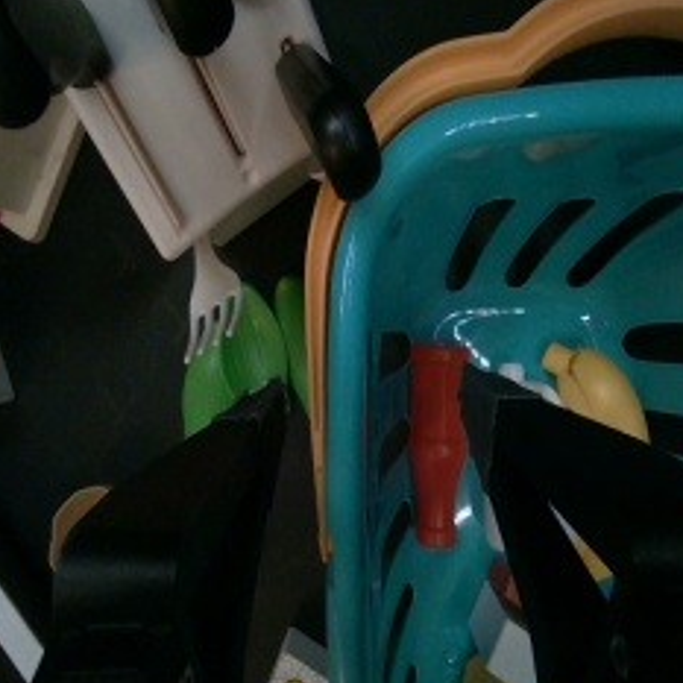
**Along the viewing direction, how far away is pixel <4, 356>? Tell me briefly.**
Somewhere near 25.2 cm.

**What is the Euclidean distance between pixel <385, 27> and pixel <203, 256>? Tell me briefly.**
My estimate is 12.8 cm.

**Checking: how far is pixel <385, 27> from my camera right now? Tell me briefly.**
Around 23.1 cm.

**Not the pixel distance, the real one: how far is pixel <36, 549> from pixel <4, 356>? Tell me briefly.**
About 8.1 cm, straight-line.

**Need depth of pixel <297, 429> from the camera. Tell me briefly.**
Around 24.6 cm.

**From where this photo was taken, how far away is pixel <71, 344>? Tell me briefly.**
Roughly 25.3 cm.

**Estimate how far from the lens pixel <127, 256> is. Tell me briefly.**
Pixel <127, 256> sits about 25.2 cm away.

